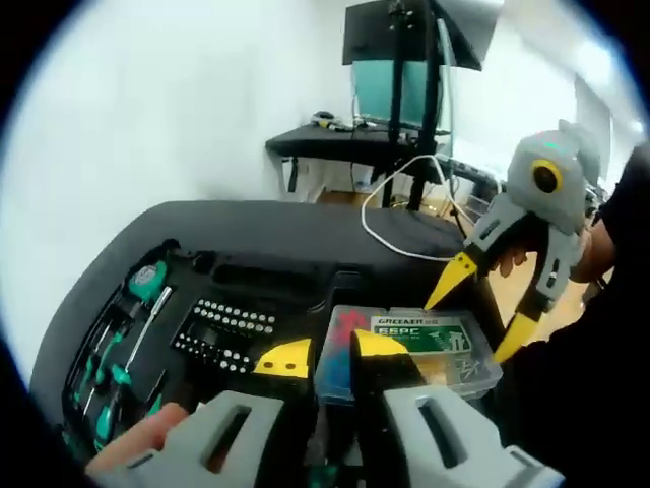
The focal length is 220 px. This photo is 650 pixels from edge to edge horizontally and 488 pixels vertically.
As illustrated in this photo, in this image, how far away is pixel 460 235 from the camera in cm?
28.7

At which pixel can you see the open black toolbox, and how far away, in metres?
(254,280), 0.187 metres

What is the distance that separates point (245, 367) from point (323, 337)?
61mm

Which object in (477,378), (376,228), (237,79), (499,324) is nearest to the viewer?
(477,378)

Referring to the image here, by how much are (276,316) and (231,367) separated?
0.06 metres

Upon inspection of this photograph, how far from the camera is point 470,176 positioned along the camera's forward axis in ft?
0.93

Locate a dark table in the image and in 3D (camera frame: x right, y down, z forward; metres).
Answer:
(305, 229), at (-0.034, -0.020, 0.293)

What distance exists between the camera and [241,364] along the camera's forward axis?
0.12 m

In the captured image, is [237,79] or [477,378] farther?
[237,79]

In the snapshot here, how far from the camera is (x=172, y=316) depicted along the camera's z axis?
147 millimetres

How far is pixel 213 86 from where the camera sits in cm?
50.5

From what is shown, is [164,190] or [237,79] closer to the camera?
[164,190]

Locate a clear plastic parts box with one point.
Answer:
(421, 346)

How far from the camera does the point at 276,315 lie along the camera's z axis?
160 mm

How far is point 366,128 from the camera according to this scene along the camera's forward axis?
3.882 feet

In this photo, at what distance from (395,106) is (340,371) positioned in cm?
77.0

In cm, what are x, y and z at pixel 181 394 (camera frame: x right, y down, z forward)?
(-10.4, 10.6, 9.5)

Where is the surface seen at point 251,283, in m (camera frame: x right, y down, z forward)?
(-0.071, 0.035, 0.184)

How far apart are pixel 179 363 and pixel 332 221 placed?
0.862ft

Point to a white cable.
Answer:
(387, 245)

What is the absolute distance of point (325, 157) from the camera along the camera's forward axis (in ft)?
2.98

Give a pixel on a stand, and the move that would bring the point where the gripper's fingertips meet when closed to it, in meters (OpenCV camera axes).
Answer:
(397,86), offset (0.233, -0.583, 0.439)
